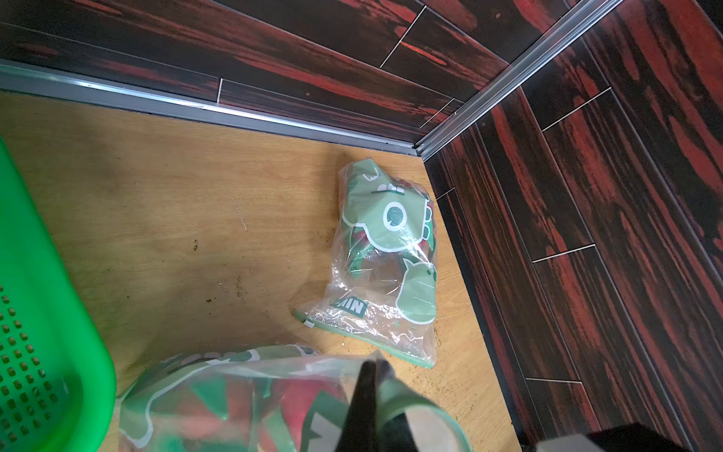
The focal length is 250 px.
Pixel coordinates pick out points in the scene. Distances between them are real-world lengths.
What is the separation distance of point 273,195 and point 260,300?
15.6 cm

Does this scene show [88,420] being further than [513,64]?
No

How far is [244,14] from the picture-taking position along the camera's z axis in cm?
30.0

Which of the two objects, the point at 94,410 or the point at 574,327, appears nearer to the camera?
the point at 94,410

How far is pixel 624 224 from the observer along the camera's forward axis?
1.407ft

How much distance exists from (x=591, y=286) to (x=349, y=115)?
55.8cm

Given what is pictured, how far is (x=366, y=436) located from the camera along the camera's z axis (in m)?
0.062

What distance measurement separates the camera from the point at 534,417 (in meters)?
0.562

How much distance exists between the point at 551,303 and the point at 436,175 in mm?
390

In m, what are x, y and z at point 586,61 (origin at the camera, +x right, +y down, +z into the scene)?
(0.389, -0.283, 0.455)

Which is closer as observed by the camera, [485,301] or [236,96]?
[236,96]

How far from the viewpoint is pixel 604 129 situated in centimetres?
44.1

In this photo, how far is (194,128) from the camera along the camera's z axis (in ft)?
1.223

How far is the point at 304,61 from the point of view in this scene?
38.2cm

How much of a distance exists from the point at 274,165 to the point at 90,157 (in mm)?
213

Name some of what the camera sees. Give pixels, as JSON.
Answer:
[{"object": "dragon fruit", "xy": [292, 399]}]

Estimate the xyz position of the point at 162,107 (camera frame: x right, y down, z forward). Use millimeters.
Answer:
(-294, -160, 358)

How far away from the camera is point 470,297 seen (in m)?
0.644
